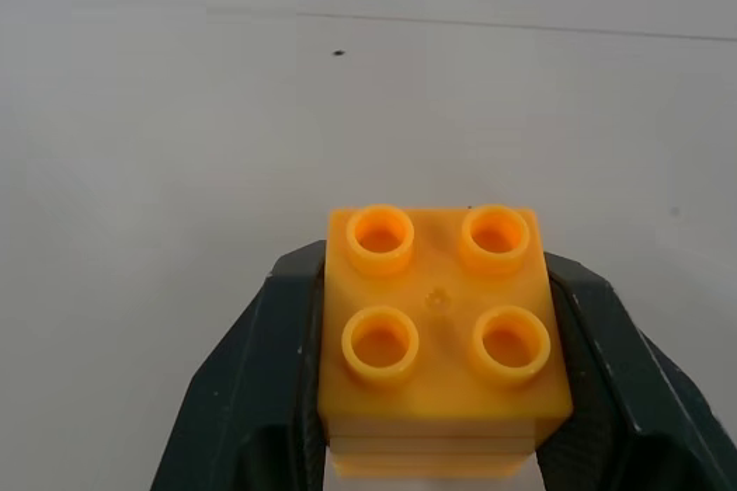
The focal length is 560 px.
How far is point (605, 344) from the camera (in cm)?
6.7
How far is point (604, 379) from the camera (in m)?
0.063
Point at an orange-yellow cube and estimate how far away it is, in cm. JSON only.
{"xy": [438, 341], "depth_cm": 7.4}
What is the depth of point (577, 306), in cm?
7.3
